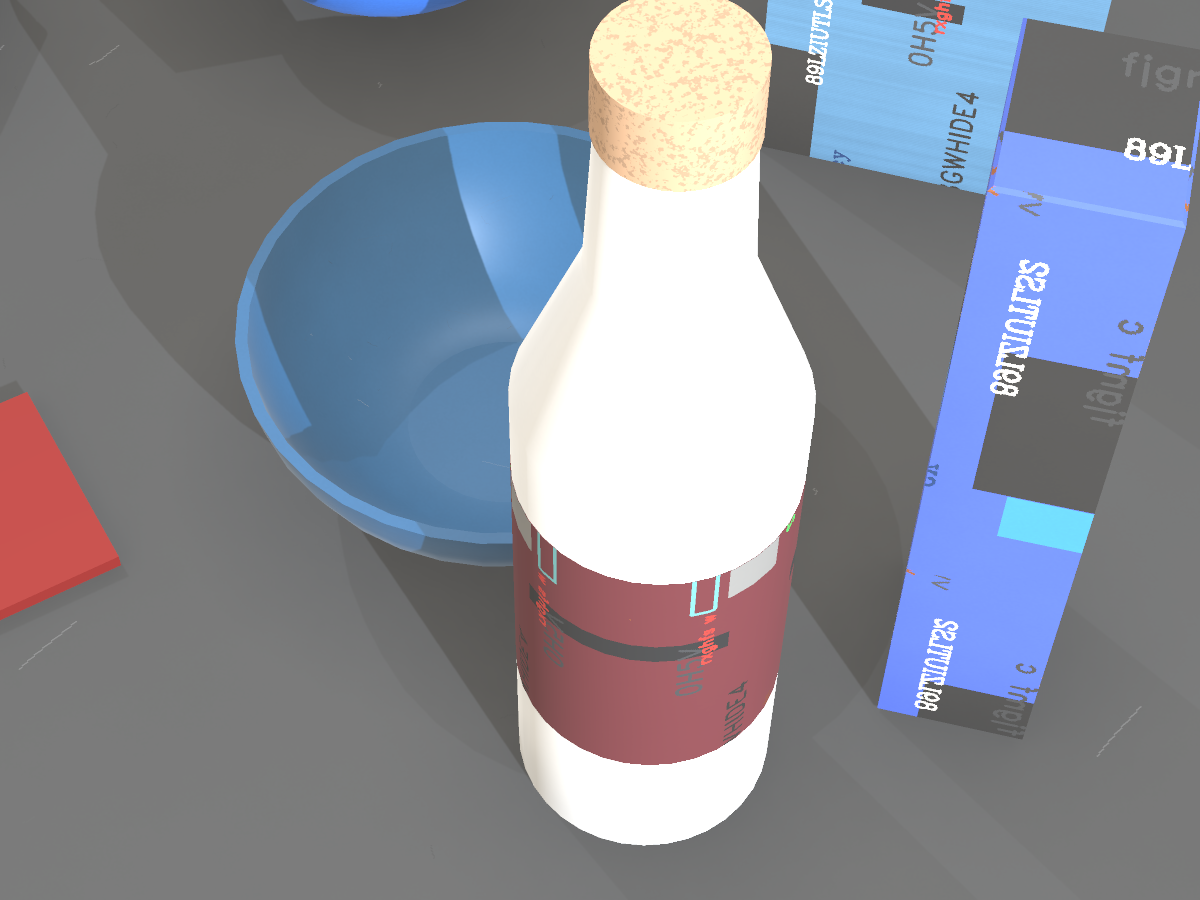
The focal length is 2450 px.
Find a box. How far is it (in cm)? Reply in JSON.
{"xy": [1042, 364], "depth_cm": 47.5}
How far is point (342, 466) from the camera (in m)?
0.618
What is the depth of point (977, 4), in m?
0.634
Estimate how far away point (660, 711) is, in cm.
52.1
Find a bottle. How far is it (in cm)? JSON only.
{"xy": [659, 446], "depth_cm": 45.1}
